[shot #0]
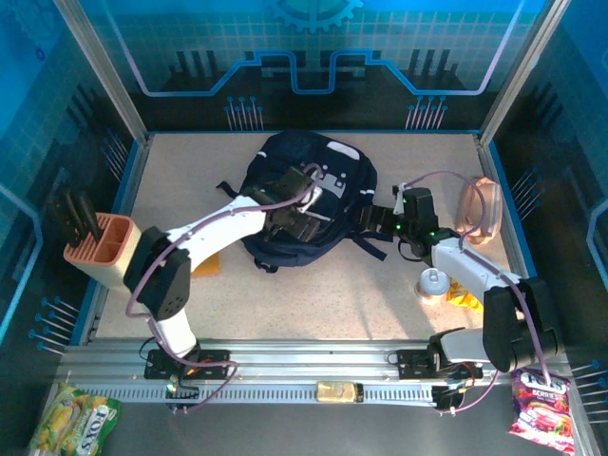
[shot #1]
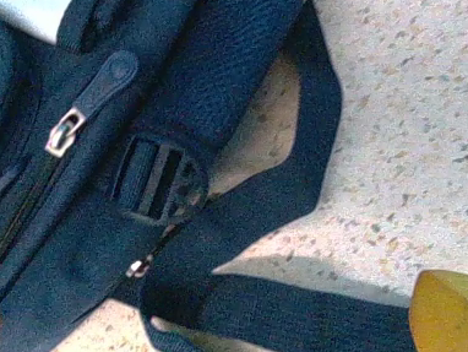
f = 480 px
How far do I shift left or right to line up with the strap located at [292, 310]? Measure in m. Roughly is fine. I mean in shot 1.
Right 0.03 metres.
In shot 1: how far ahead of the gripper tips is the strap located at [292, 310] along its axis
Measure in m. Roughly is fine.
0.06 metres.
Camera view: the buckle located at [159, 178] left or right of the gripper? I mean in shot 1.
Left.
